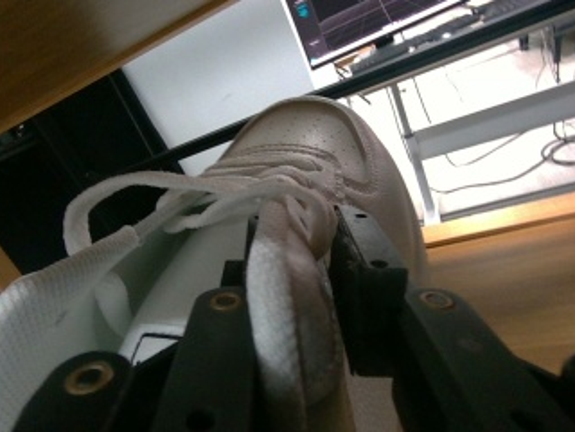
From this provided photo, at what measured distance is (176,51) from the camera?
153.5cm

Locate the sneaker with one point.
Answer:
[317,143]

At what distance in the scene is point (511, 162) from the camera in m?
1.91

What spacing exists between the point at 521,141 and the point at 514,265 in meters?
2.16

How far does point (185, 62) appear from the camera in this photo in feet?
5.08

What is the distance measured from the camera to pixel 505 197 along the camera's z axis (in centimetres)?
170.3

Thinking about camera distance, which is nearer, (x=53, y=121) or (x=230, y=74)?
(x=53, y=121)

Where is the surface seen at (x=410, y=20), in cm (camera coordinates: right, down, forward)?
(45.8, -72.8, 146.6)

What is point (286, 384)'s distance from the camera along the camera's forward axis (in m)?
0.06

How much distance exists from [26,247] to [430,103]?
1753 mm

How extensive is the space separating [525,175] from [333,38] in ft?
3.46

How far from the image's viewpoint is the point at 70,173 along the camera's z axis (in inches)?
52.59

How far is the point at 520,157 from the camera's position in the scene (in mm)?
1912

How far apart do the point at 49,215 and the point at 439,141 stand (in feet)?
5.00

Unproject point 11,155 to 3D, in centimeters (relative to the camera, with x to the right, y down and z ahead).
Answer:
(-89.2, -19.5, 122.4)

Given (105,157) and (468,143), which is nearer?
(105,157)

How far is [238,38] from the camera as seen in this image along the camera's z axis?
4.861 ft
